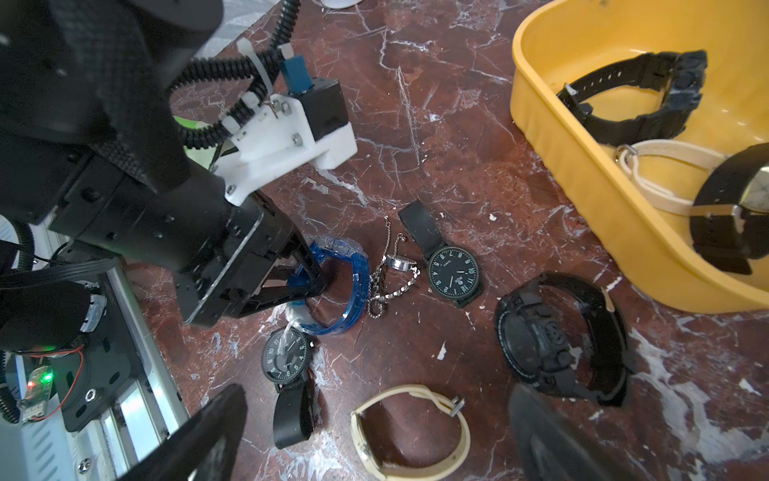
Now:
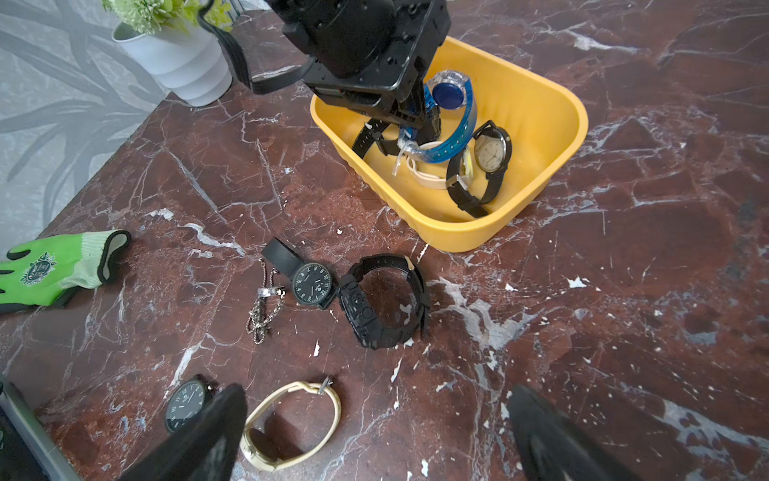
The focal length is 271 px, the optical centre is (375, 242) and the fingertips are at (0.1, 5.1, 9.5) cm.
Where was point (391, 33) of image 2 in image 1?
out of view
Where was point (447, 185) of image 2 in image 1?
[693, 212]
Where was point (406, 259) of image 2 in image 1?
[603, 295]
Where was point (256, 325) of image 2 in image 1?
[375, 295]
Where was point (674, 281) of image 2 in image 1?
out of view
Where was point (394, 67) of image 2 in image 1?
out of view
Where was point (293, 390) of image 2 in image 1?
[417, 395]
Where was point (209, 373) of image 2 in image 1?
[311, 326]
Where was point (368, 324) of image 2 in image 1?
[557, 371]
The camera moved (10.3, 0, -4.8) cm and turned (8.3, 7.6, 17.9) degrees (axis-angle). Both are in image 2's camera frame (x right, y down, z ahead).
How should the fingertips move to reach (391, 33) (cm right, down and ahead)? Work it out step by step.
Same point in image 1: out of view, so can't triangulate
Depth ≈ 17.2 cm
Right of the camera ≈ 1.0 cm
Down from the camera ≈ -12.4 cm
From the fingertips = (right, down, depth) − fingertips = (1.0, -12.4, 17.2) − (0.1, 5.1, 9.5) = (0.9, -17.5, 7.7) cm
Between the fingers? no
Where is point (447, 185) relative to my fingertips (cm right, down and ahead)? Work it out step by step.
Same point in image 1: (693, 212)
Lens distortion: small
Corrected for the turn = (693, 212) rotated by (-8.3, -7.6, -17.9) degrees = (598, 175)
Disparity in x = 598 − 447 = 151 px
Pixels from centre = 598 − 375 = 223 px
Depth = (focal length × move right − pixels from centre × move ahead) / disparity = (271 × 10.3 − 223 × (-4.8)) / 151 = (2791.3 − (-1070.4)) / 151 = 3861.7 / 151 = 25.6 cm
Right of the camera ≈ 6.8 cm
Down from the camera ≈ -5.0 cm
From the fingertips = (right, down, depth) − fingertips = (6.8, -5.0, 25.6) − (0.1, 5.1, 9.5) = (6.7, -10.1, 16.1) cm
Between the fingers? no
